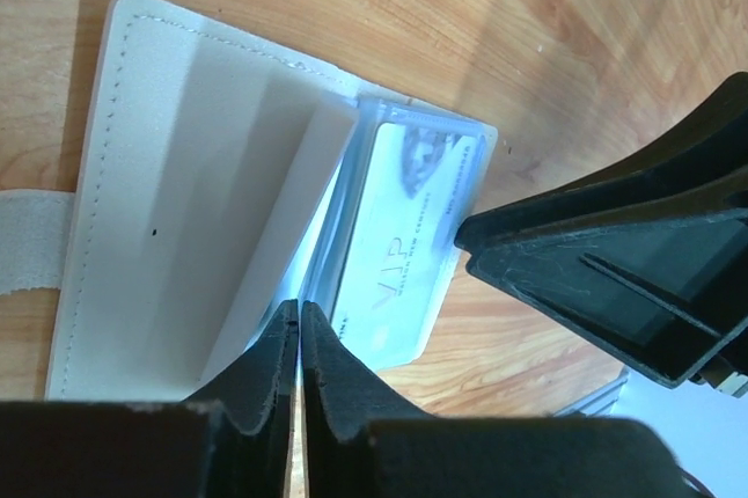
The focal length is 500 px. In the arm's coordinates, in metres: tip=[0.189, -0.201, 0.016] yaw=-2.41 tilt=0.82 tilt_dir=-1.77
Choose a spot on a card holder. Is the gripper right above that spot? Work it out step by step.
Card holder: at (174, 212)
Where the gripper would land: (272, 293)
Gap right in the image ≈ -0.032 m
Gap up in the image ≈ 0.036 m
Image right, in the arm's axes = (cos(yaw), sin(yaw)) = (cos(-2.41), sin(-2.41)) = (-0.744, -0.668)
Image up, in the arm's axes = (-sin(yaw), cos(yaw)) = (0.668, -0.744)
Move = gap right · image right + gap up · image up = -0.032 · (-0.744, -0.668) + 0.036 · (0.668, -0.744) = (0.048, -0.005) m
Goal = tip + move = (0.189, -0.201) + (0.048, -0.005) = (0.237, -0.206) m
Distance to move = √(0.048² + (-0.005)²) = 0.048 m
Lined up (within 0.02 m)? 0.048 ≥ 0.02, so no
